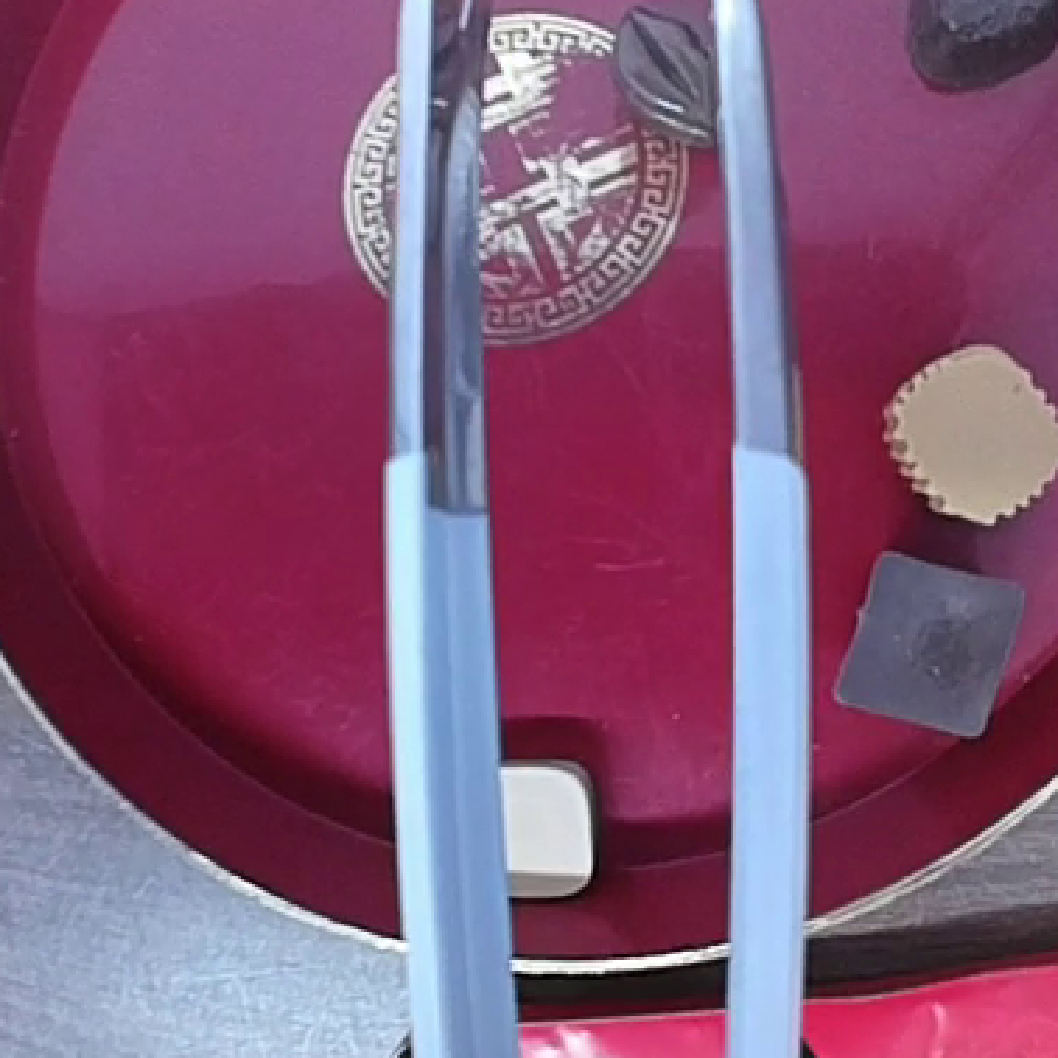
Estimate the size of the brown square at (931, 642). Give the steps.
Actual size ≈ 2.7 cm
Endpoints: (909, 719), (954, 569)
Apparent size = √((954 − 909)² + (719 − 569)²) = 157 px
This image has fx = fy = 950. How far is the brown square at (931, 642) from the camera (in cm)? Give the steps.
Depth = focal length × actual size / apparent size = 950 × 2.7 / 157 = 16.3 cm
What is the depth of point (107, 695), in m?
0.19
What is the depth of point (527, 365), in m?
0.18
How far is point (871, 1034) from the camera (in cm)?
17.8
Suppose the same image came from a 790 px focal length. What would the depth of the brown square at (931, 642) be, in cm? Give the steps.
Depth = focal length × actual size / apparent size = 790 × 2.7 / 157 = 13.6 cm
